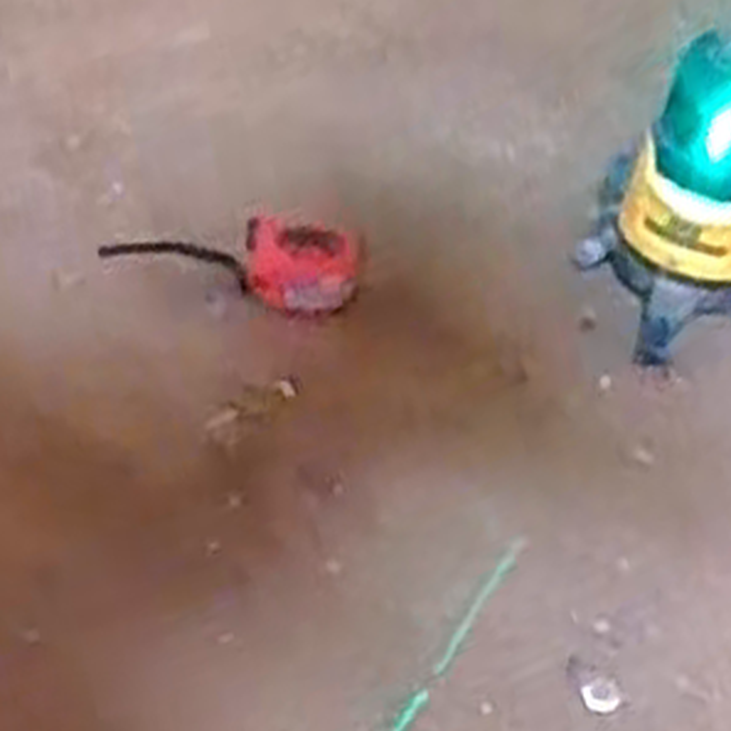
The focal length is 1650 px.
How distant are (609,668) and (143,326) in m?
0.338

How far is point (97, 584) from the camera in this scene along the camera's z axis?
2.648 feet

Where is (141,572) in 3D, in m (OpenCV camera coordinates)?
(-0.113, 0.105, 0.822)

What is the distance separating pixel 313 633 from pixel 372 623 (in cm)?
3.2

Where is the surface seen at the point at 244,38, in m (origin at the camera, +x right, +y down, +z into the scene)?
(-0.090, -0.239, 1.224)

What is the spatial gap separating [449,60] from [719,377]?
388 mm

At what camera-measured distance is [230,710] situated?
75.2cm

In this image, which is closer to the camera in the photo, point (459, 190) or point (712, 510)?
point (712, 510)

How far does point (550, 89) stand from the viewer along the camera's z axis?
1250 millimetres

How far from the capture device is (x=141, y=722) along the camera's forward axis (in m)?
0.736

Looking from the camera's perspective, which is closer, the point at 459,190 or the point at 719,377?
the point at 719,377

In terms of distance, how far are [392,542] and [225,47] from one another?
19.43 inches

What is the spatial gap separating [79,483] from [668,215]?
14.74 inches

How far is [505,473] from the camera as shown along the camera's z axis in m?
0.914

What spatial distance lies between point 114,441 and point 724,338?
1.258 ft

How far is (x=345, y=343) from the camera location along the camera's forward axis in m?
0.977

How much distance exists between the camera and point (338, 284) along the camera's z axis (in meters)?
1.005

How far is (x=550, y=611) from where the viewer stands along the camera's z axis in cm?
83.8

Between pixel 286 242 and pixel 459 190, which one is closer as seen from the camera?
pixel 286 242

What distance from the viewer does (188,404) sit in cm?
91.8

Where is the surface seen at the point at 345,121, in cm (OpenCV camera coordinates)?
(-1.5, -17.3, 119.5)
